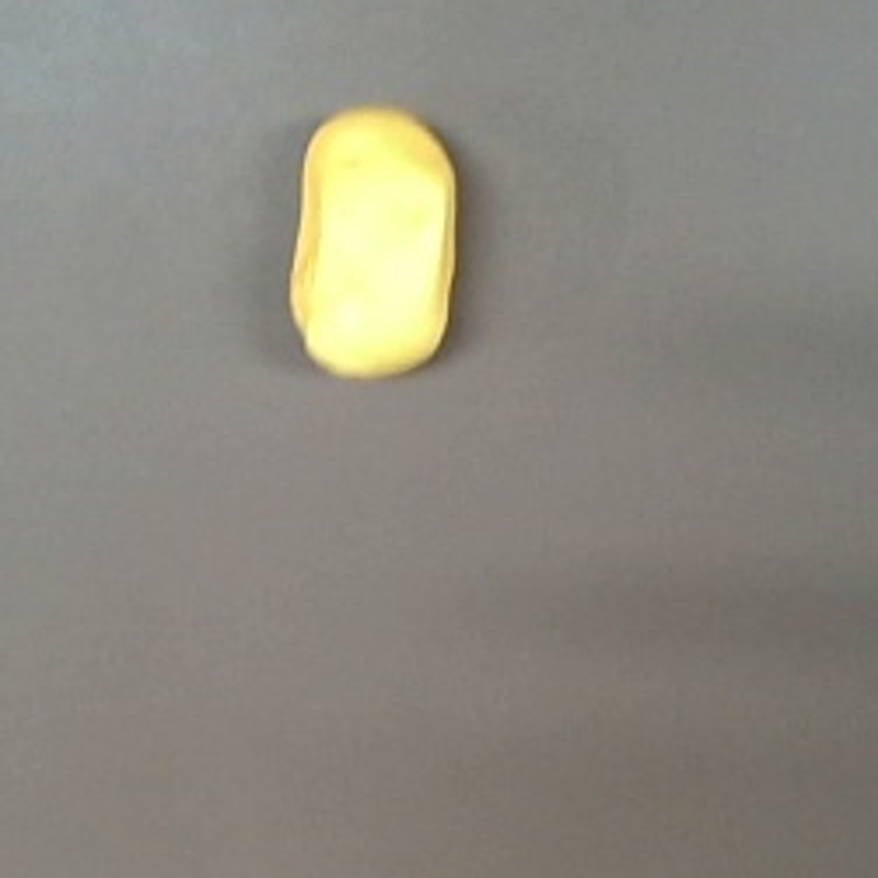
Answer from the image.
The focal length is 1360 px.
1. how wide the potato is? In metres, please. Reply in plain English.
The potato measures 0.056 metres across.
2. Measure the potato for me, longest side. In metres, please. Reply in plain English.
The span of the potato along its longest direction is 0.092 metres.
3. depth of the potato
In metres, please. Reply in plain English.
From where the picture was taken, the potato is about 0.462 metres away.
